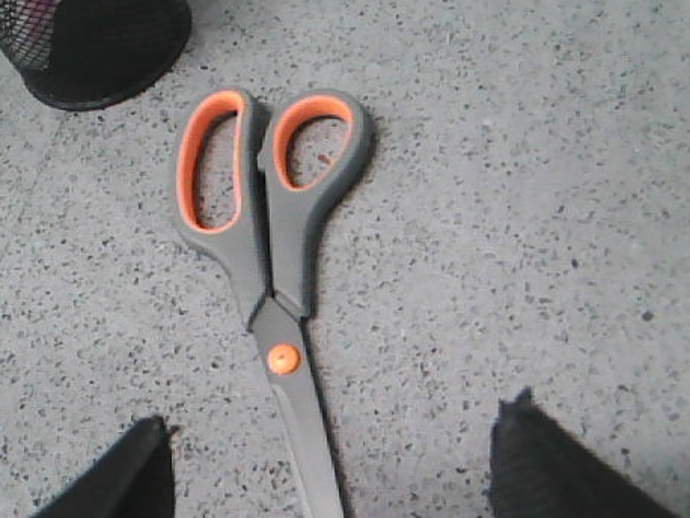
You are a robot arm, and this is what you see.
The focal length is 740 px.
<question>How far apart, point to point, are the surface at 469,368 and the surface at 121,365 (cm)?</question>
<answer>11.9cm</answer>
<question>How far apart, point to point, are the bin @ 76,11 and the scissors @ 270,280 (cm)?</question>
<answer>14.0cm</answer>
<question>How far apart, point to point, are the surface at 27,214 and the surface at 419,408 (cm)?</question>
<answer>18.2cm</answer>
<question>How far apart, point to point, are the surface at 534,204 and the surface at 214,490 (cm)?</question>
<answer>14.0cm</answer>
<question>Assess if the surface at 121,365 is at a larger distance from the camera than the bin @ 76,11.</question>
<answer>no</answer>
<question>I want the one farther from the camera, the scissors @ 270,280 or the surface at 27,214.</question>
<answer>the surface at 27,214</answer>
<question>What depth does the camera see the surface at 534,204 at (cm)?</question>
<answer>25.2cm</answer>
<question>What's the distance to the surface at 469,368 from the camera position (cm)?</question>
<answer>22.8cm</answer>
